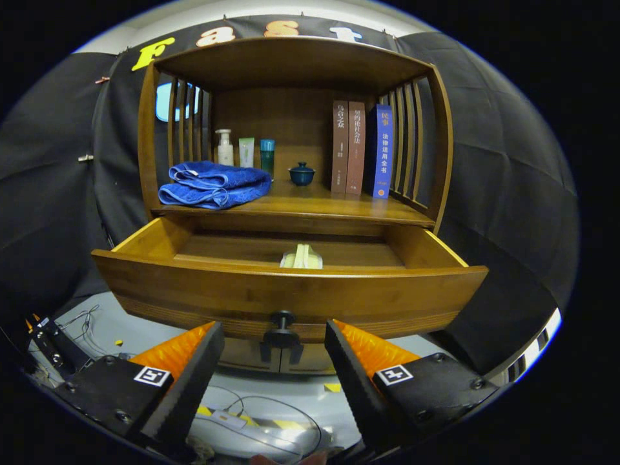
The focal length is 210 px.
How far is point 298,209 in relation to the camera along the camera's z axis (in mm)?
354

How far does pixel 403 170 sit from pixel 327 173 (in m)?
0.254

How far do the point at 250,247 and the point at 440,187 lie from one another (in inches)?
16.00

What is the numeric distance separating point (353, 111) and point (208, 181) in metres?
0.376

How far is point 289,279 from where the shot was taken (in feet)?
0.600

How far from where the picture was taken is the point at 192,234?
449 millimetres

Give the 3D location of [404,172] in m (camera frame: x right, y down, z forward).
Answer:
(0.234, -0.165, 0.459)

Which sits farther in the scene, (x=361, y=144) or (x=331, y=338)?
(x=361, y=144)

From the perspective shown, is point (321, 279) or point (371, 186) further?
point (371, 186)

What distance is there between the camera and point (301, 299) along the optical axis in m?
0.195

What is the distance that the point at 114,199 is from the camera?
0.849m

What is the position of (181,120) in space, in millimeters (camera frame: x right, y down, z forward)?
(-287, -314, 365)

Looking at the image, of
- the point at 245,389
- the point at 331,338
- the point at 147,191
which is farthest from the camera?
the point at 245,389

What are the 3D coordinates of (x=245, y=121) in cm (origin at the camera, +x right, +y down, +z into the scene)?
(-18.4, -40.5, 55.5)

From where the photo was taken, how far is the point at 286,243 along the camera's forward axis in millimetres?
470

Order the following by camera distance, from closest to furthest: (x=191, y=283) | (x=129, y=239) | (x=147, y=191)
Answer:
(x=191, y=283)
(x=129, y=239)
(x=147, y=191)

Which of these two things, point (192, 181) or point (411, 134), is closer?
point (192, 181)

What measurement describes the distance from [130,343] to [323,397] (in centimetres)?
82.3

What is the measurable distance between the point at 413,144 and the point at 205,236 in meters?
0.563

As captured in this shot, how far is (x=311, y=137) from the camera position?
1.932 ft

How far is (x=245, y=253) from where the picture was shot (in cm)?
41.8

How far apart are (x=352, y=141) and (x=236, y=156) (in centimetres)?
34.0

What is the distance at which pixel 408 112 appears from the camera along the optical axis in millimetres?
381
